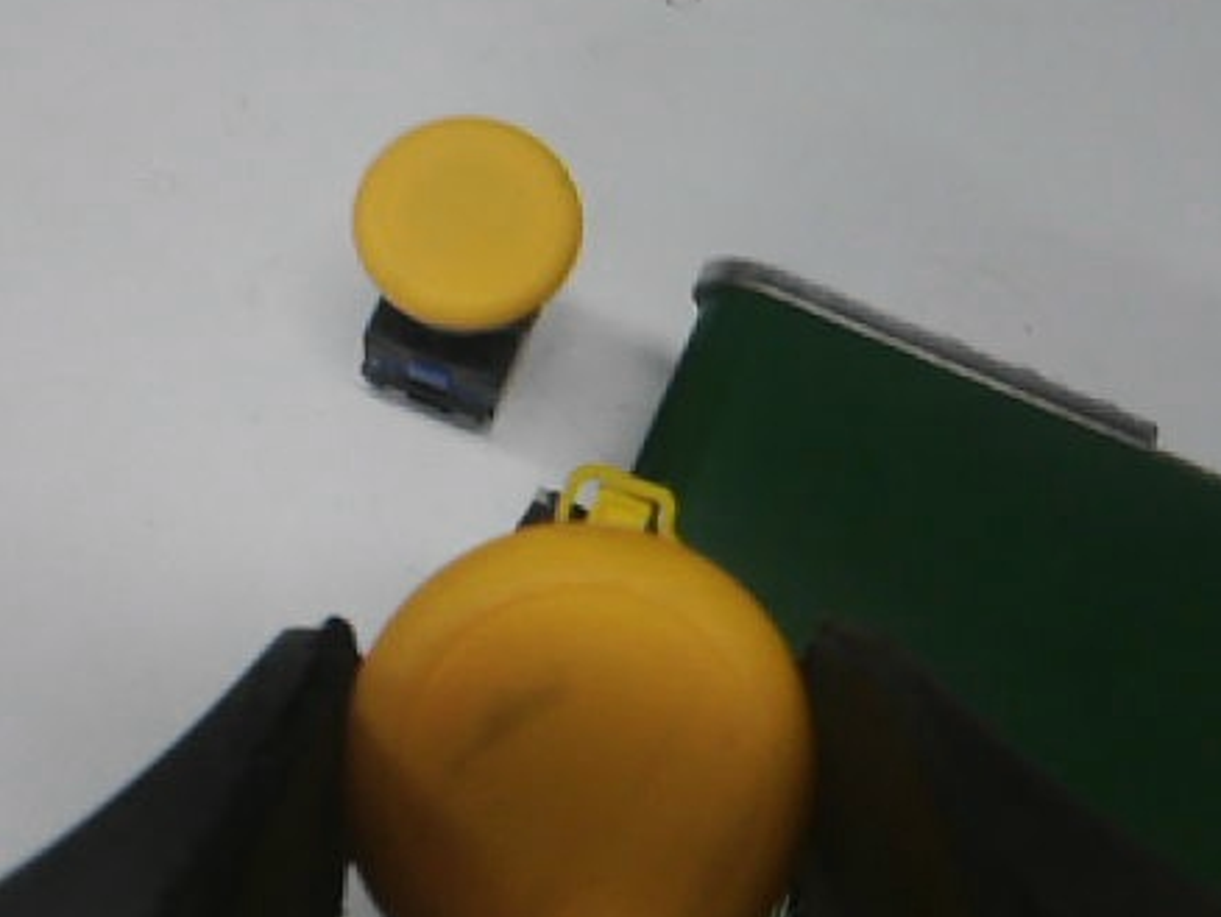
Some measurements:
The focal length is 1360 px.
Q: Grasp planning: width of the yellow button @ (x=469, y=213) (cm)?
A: 3.8 centimetres.
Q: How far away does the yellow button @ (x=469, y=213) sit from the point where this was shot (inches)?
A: 9.0 inches.
